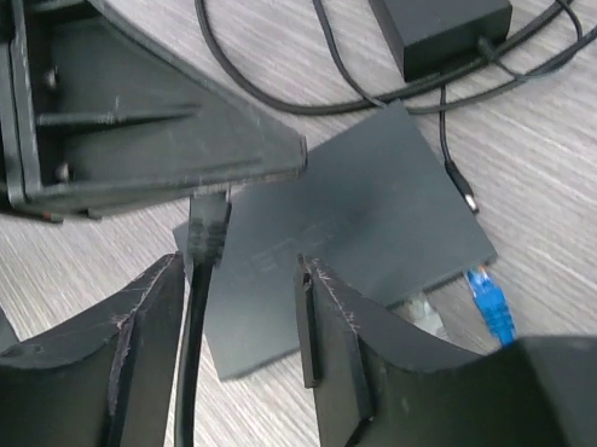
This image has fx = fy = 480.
Operator: Would the gripper have to move left or right to meet the blue plug seen at <490, 299>?
Robot: right
Operator: What is the forward (approach-axis) distance from the jaw tips to the blue plug seen at <490, 299>? I need it in cm. Digits only.
Robot: 3.1
